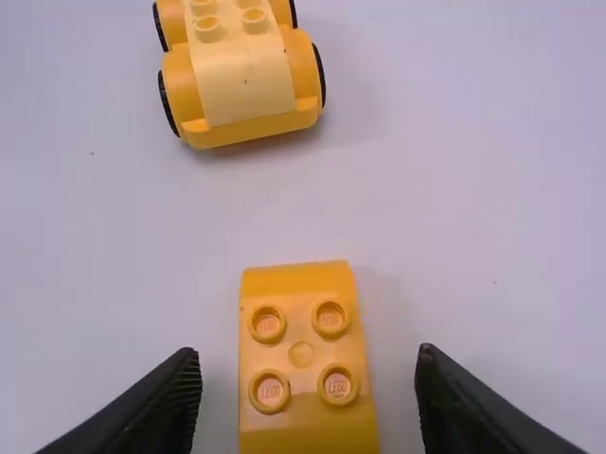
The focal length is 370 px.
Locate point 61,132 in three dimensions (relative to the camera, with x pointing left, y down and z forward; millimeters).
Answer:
(106, -43, 161)

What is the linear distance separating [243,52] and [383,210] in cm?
7.3

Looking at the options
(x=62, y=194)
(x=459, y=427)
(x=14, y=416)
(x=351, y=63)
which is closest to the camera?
(x=459, y=427)

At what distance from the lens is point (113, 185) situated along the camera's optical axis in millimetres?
145

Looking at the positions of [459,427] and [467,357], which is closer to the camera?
[459,427]

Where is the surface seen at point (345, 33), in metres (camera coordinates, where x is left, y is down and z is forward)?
(-0.021, -0.102, 0.189)

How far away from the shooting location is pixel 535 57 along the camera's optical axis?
17.6 centimetres

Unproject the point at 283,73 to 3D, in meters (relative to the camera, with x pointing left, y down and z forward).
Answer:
(0.007, -0.053, 0.124)

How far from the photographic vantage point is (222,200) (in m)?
0.141

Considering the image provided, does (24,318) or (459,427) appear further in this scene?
(24,318)

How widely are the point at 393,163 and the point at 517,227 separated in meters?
0.051

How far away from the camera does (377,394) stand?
4.17 inches

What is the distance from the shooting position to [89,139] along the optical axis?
158mm

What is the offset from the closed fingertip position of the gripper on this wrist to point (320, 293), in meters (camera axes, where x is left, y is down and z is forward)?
(-0.004, -0.019, 0.001)

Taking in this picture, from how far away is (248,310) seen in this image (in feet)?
0.309

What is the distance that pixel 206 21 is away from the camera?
0.128 m

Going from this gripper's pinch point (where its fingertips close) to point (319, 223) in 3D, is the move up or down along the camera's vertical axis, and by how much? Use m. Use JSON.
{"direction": "up", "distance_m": 0.038}

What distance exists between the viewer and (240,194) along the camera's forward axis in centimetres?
14.2

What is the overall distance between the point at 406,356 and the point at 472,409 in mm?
48

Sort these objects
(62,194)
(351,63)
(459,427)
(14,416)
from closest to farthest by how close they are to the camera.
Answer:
(459,427), (14,416), (62,194), (351,63)

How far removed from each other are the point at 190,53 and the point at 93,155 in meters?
0.064

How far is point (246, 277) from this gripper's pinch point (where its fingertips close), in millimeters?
29

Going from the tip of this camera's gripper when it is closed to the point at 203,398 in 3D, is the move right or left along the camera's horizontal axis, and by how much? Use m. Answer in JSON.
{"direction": "left", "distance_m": 0.030}

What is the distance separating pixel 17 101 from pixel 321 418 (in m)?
0.193

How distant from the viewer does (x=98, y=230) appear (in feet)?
0.445

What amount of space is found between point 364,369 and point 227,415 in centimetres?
4.4

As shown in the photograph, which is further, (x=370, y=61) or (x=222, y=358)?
(x=370, y=61)
